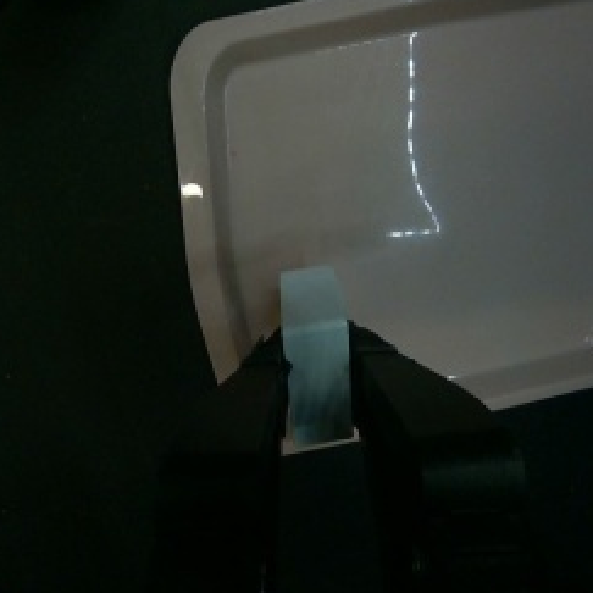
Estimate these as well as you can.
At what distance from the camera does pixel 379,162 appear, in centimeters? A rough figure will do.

Looks like 15 cm.

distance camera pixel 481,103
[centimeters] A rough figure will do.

15 cm or so.

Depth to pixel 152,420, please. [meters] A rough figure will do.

It's 0.17 m away.

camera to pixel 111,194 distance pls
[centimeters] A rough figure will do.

15 cm.

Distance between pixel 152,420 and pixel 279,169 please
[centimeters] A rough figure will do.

roughly 10 cm

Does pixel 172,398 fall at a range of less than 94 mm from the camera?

No.

